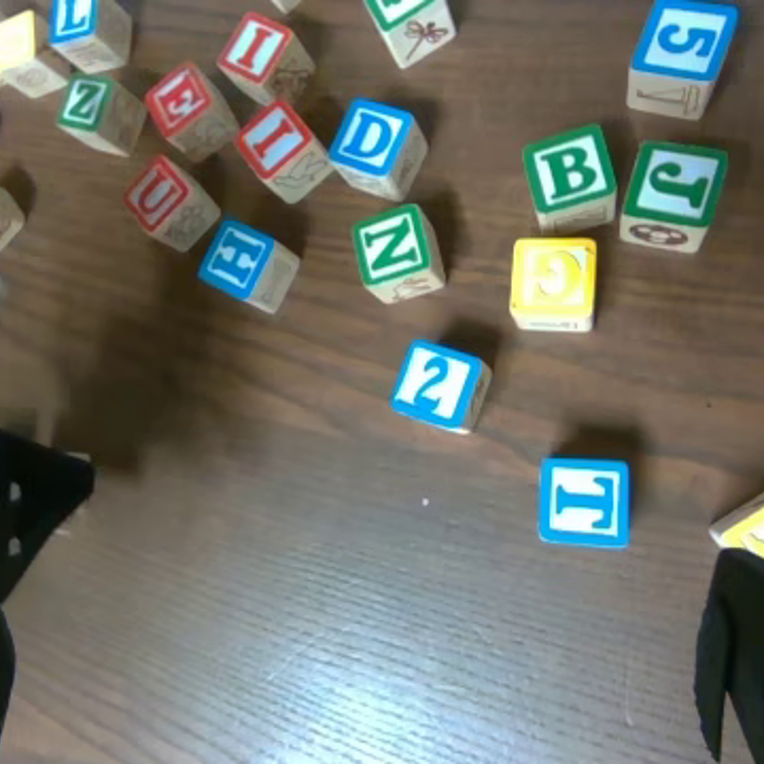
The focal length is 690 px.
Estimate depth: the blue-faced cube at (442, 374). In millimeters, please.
~270 mm.
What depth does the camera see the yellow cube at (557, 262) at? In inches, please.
~10.2 in.
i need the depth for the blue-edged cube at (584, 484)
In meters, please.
~0.246 m.
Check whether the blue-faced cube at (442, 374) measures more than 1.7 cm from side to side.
Yes.
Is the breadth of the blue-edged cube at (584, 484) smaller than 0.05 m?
Yes.
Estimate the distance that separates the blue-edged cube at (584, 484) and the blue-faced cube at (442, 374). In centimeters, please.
~6.6 cm.
